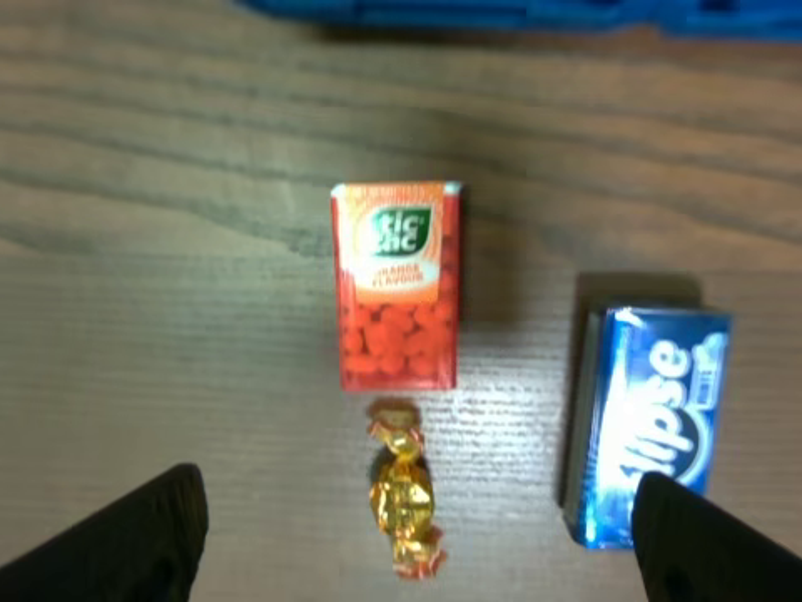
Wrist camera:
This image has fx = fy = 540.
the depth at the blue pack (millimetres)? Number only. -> 158
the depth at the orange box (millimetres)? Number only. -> 161
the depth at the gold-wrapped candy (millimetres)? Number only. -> 178
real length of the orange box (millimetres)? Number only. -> 63
